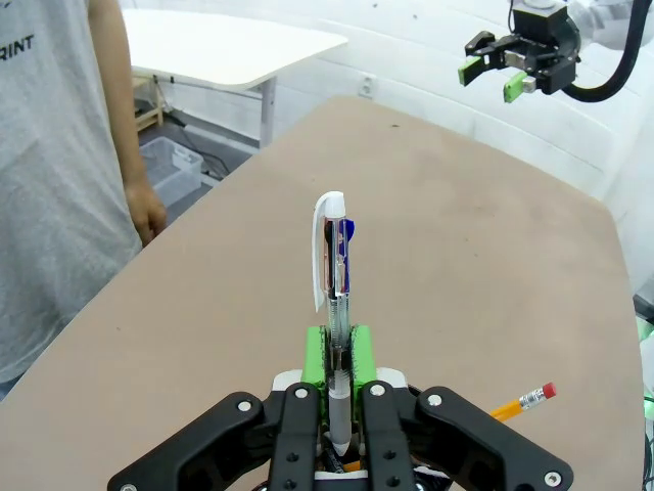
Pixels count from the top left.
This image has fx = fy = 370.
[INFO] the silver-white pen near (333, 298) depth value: 13.3 cm.
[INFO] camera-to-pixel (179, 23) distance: 102.7 cm.
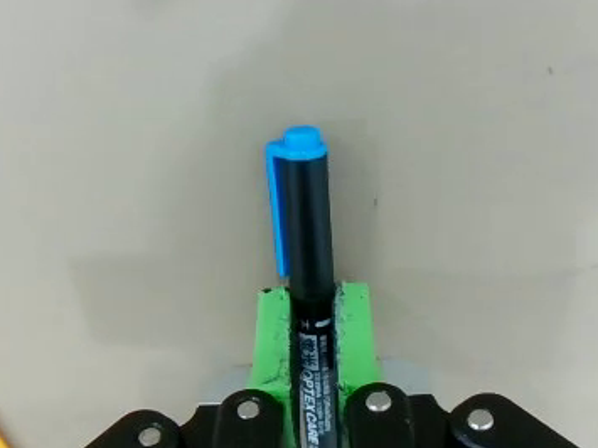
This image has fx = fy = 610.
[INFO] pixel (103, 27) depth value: 12.5 cm.
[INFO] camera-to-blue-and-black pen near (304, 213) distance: 13.1 cm.
